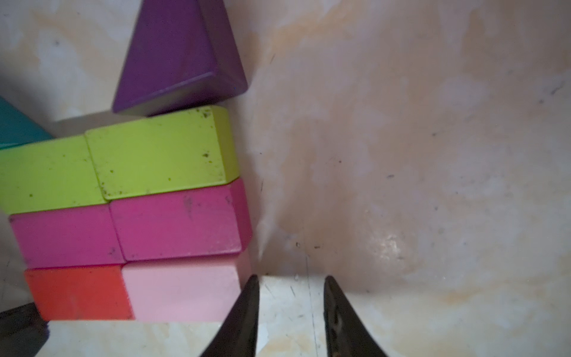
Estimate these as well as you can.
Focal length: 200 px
The surface at (262, 312) vs the surface at (301, 82): how much deeper into the scene is the first?
a) 0.049 m
b) 0.023 m
c) 0.104 m

b

The surface at (410, 301) vs the surface at (142, 78): how much deeper into the scene is the first?
a) 0.034 m
b) 0.006 m
c) 0.010 m
d) 0.019 m

a

Quick one: depth of the surface at (237, 189)?
a) 0.566 m
b) 0.306 m
c) 0.089 m
d) 0.165 m

c

Does the surface at (387, 47) fall at a range of less than 0.2 m from the camera?
a) No
b) Yes

b

